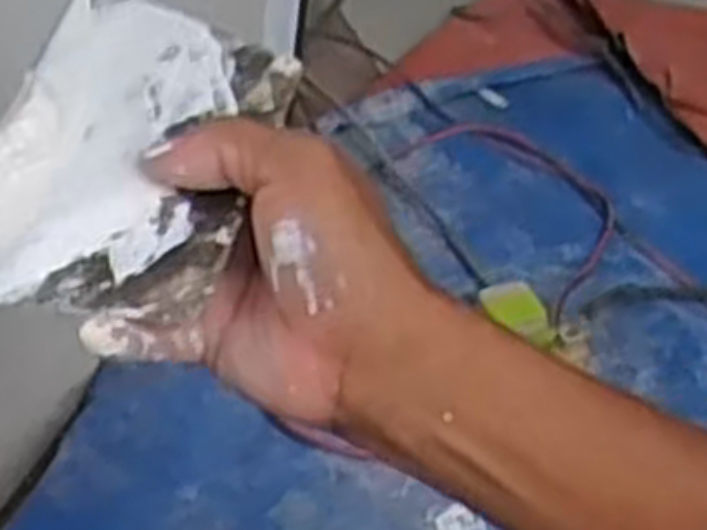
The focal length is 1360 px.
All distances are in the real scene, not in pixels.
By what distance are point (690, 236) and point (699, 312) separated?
209 millimetres

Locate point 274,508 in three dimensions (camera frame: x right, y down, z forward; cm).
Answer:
(-5.2, 16.1, 90.0)

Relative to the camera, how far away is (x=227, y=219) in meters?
0.456

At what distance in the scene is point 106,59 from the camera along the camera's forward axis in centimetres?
49.6

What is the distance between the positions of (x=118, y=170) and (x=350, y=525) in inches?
19.18

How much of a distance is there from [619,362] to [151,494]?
0.379 metres

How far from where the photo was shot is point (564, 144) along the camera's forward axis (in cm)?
132.3

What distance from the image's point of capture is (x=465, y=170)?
1214 millimetres

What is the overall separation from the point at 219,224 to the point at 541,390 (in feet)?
0.395

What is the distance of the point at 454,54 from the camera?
1311 mm

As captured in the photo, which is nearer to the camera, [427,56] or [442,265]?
[442,265]

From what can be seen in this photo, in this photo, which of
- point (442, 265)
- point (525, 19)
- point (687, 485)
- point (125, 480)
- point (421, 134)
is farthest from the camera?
point (525, 19)

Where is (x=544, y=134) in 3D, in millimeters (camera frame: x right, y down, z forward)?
(186, -127, 1328)

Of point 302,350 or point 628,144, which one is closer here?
point 302,350

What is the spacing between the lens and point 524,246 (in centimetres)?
115.1

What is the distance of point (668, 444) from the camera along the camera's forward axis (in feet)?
1.378

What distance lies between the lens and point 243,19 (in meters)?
0.975

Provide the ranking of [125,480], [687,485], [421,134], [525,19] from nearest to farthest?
1. [687,485]
2. [125,480]
3. [421,134]
4. [525,19]

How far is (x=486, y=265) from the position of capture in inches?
43.46

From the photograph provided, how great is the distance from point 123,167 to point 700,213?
0.907 m

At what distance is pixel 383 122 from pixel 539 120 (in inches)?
7.05

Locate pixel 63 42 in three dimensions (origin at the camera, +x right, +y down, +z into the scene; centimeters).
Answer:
(-10.6, -8.2, 49.8)
